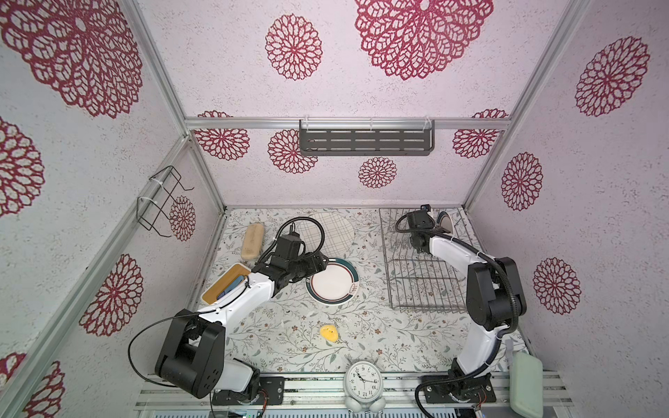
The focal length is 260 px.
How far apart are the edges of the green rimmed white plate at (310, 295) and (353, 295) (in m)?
0.155
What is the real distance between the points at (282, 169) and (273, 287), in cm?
65.3
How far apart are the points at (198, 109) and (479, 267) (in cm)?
99.7
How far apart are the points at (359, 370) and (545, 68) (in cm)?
107.7
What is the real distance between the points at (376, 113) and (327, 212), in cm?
47.4
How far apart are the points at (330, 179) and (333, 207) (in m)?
0.144
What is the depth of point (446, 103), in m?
0.906
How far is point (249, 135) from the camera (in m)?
0.992
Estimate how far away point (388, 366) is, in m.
0.804
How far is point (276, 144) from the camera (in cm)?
102.3
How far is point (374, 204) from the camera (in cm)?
128.0
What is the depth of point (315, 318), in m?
0.902
